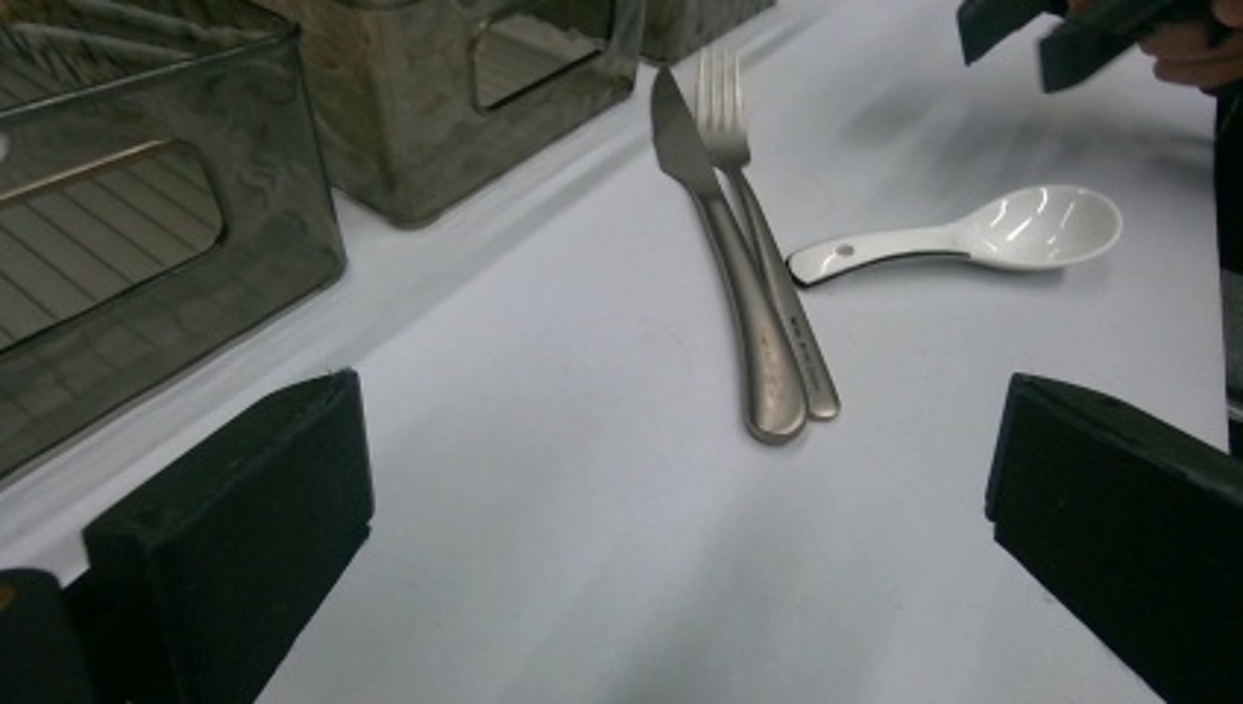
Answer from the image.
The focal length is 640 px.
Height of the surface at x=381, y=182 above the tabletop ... 18mm
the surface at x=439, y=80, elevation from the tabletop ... 51mm
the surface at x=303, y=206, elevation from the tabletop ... 32mm
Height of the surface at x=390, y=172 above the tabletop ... 24mm
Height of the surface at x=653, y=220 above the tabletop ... 0mm
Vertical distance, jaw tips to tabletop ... 61mm
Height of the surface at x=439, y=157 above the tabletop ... 25mm
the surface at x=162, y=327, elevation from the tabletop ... 19mm
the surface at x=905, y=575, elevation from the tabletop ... 0mm
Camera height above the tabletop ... 150mm
